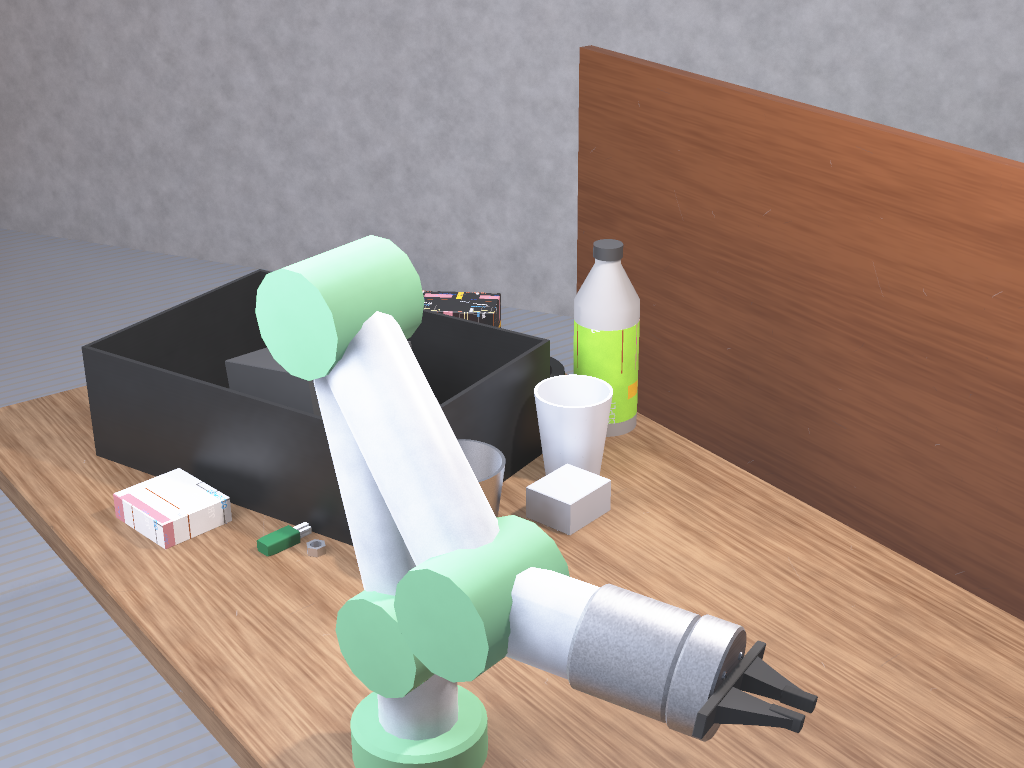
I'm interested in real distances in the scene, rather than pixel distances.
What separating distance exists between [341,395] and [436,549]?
0.120 meters

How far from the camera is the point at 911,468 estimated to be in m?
1.661

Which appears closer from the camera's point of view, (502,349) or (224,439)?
(224,439)

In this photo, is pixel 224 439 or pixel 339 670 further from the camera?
pixel 224 439

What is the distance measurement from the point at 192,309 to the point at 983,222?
2.673 feet

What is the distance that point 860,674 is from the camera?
3.894ft

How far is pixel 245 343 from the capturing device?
168.5 cm

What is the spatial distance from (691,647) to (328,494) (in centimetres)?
57.9

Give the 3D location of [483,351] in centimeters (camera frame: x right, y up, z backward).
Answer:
(-2.9, 3.3, -154.1)

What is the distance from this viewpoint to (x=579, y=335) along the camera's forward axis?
5.042ft

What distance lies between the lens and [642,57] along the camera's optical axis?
3723 mm

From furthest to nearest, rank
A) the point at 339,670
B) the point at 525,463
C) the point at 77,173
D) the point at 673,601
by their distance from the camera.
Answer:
1. the point at 77,173
2. the point at 525,463
3. the point at 673,601
4. the point at 339,670

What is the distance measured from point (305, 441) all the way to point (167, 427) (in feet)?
0.586

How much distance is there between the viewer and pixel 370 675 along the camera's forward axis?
103.9 centimetres

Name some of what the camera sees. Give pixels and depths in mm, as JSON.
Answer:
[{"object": "box", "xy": [568, 499], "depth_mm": 1378}, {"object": "plug", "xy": [282, 539], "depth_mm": 1358}]

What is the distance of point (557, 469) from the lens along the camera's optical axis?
4.697 feet

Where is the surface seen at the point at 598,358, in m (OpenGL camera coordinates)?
(0.087, 0.026, -1.532)

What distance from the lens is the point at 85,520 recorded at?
1417 mm
